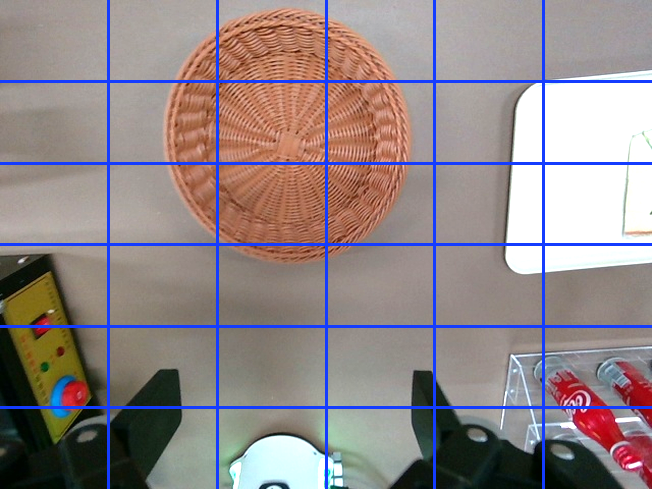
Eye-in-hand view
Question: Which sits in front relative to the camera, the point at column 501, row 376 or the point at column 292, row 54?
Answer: the point at column 292, row 54

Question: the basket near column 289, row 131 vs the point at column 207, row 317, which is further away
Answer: the point at column 207, row 317

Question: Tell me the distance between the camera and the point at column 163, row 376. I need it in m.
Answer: 0.139 metres

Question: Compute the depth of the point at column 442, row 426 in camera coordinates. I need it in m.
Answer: 0.113 metres

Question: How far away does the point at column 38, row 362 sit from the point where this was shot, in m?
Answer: 0.534 metres

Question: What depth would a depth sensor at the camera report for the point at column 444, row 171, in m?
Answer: 0.537 metres

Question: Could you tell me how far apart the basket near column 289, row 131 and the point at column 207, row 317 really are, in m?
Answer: 0.311 metres

